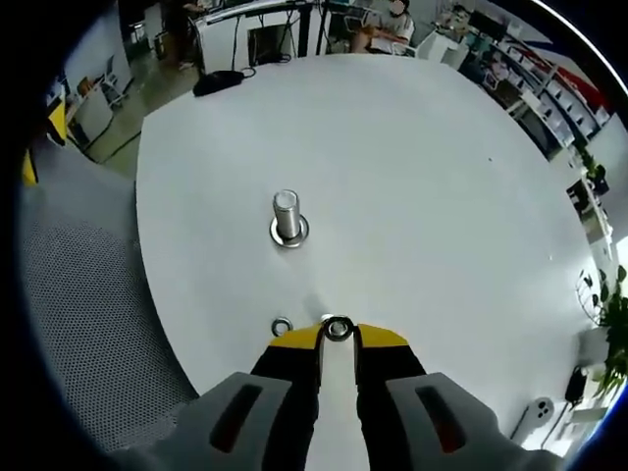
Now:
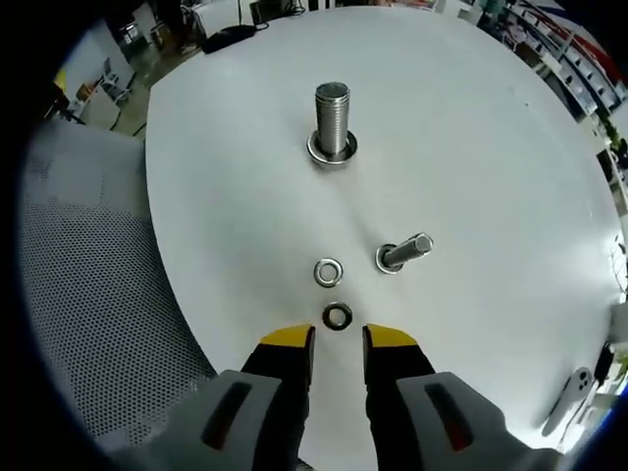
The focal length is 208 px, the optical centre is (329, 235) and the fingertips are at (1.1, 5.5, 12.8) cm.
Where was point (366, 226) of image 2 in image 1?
[315, 295]
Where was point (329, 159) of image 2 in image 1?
[285, 242]
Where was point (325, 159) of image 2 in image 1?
[282, 242]
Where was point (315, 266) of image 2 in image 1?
[272, 322]
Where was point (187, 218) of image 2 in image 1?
[173, 268]
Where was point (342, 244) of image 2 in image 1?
[293, 308]
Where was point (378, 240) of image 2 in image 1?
[323, 308]
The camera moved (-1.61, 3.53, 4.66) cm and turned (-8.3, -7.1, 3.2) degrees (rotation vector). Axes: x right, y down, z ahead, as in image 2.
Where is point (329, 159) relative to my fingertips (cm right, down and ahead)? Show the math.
Same point in image 1: (285, 242)
Lens distortion: small
With the camera's turn undone = (285, 242) rotated by (8.3, 7.1, -3.2) degrees = (311, 214)
Shift in y = 214 - 159 = 55 px
Pixels from centre = 214 - 235 = -21 px
Depth = (focal length * move down - pixels from centre * move ahead) / shift = (208 * 3.53 - (-21) * 4.66) / 55 = (734.24 - (-97.86)) / 55 = 832.1 / 55 = 15.1 cm
Right of the camera: about 0.0 cm
Down from the camera: about -5.8 cm
From the fingertips = (right, down, depth) - fingertips = (0.0, -5.8, 15.1) - (1.1, 5.5, 12.8) = (-1.1, -11.3, 2.3) cm
Would the fingertips close on that exact spot? no
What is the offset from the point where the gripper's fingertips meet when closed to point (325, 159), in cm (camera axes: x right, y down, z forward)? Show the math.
Same point in image 1: (282, 242)
Lens distortion: small
With the camera's turn undone = (282, 242) rotated by (8.3, 7.1, -3.2) degrees = (308, 214)
Shift in y = 214 - 159 = 55 px
Pixels from centre = 214 - 235 = -21 px
Depth = (focal length * move down - pixels from centre * move ahead) / shift = (208 * 3.53 - (-21) * 4.66) / 55 = (734.24 - (-97.86)) / 55 = 832.1 / 55 = 15.1 cm
Right of the camera: about -0.3 cm
Down from the camera: about -5.8 cm
From the fingertips = (right, down, depth) - fingertips = (-0.3, -5.8, 15.1) - (1.1, 5.5, 12.8) = (-1.4, -11.3, 2.3) cm
Would the fingertips close on that exact spot? no
